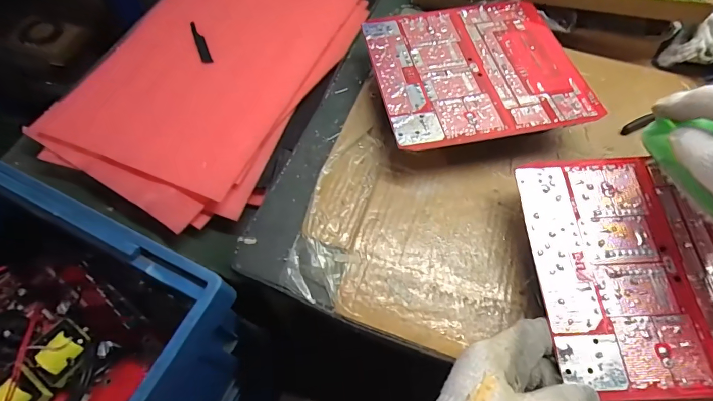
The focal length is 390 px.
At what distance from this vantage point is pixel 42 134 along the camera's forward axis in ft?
1.56

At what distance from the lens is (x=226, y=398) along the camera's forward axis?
0.44m

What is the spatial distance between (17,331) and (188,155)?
230 millimetres

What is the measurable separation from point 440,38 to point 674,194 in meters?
0.26

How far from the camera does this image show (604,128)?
416mm

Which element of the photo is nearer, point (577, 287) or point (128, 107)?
point (577, 287)

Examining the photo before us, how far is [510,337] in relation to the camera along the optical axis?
276mm

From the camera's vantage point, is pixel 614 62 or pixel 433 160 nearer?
pixel 433 160

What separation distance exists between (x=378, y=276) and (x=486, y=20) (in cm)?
30.7

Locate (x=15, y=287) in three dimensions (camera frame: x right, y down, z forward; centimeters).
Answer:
(-33.4, 8.5, 38.5)

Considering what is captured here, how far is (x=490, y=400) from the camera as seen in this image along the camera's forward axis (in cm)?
24.5

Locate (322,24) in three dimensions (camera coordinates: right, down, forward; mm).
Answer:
(-48, -250, 560)

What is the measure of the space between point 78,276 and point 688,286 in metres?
0.56

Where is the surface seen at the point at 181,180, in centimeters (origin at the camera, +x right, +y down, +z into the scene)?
(-19.9, -2.3, 44.6)

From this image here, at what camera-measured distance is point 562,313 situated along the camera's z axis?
0.950ft

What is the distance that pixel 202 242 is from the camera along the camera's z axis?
0.46 m

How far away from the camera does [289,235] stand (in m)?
0.36

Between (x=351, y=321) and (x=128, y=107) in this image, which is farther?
(x=128, y=107)

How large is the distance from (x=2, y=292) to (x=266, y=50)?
0.40 m

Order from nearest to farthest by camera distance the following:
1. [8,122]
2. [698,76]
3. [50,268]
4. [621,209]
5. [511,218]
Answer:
[621,209], [511,218], [50,268], [698,76], [8,122]

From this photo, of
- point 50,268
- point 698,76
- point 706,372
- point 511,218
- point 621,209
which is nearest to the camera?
point 706,372

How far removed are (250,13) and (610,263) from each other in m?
0.54

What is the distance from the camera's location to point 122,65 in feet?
1.75
